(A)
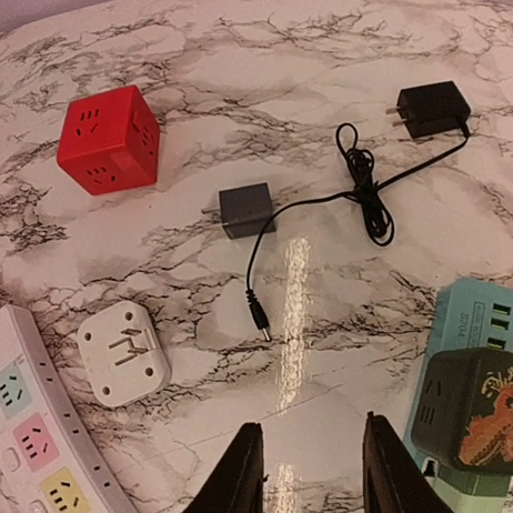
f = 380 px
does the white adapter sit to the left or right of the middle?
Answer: left
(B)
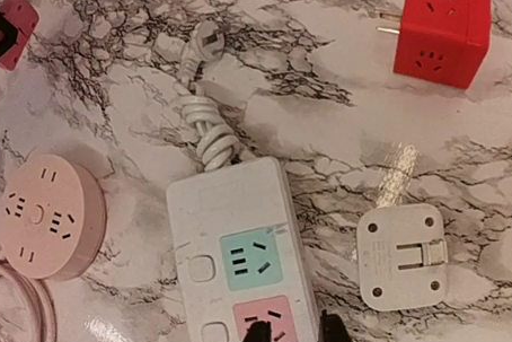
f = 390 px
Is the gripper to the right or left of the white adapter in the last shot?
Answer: left
